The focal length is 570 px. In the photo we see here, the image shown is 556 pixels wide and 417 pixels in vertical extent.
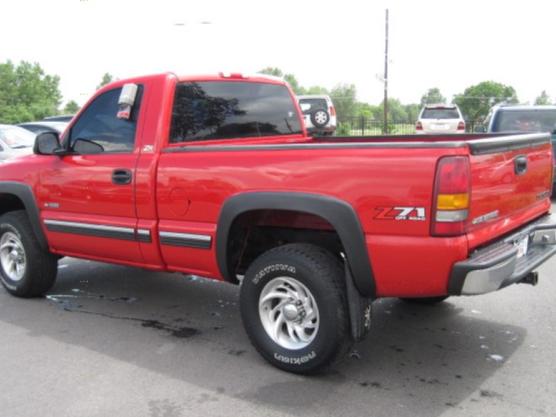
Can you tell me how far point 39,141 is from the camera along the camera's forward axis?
482cm

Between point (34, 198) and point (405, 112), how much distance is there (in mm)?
78210

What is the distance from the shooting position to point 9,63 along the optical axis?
72038mm

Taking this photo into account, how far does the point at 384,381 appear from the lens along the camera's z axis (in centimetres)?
353

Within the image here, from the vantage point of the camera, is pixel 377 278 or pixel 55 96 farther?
pixel 55 96

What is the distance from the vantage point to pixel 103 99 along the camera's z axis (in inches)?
186

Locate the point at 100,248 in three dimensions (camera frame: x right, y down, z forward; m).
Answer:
(-1.46, 0.33, 4.65)

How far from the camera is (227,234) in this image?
12.3 feet

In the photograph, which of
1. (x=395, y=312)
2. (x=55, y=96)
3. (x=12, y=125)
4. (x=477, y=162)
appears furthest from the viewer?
(x=55, y=96)

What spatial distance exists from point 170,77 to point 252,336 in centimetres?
204

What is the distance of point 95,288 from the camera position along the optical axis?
571cm

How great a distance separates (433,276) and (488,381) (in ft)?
2.95

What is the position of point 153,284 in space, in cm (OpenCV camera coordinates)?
(-128, 78, 580)

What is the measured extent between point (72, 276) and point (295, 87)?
6206 centimetres

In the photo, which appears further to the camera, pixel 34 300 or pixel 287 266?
pixel 34 300

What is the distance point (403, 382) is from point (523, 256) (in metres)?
1.15

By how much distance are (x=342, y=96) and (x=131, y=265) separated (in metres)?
52.3

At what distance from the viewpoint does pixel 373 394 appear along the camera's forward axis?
11.0 feet

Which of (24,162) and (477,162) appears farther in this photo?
(24,162)

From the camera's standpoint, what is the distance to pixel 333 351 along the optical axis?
341 cm

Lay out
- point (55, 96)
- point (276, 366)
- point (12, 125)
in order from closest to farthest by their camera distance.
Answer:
1. point (276, 366)
2. point (12, 125)
3. point (55, 96)

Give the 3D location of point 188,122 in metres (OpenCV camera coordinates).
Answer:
(-0.69, -0.66, 4.38)

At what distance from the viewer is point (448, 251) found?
3.02 m
